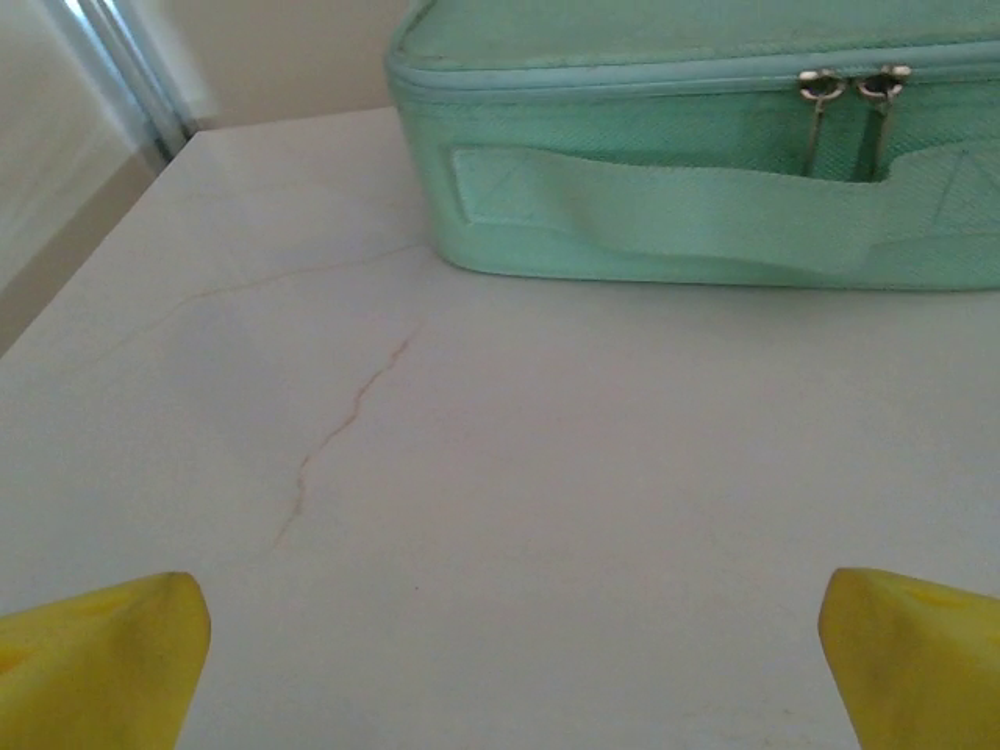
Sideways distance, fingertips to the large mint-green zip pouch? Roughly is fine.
0.06 m to the right.

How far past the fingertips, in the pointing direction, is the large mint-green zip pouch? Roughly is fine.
0.13 m.

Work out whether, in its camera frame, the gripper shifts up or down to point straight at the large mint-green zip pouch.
Up.

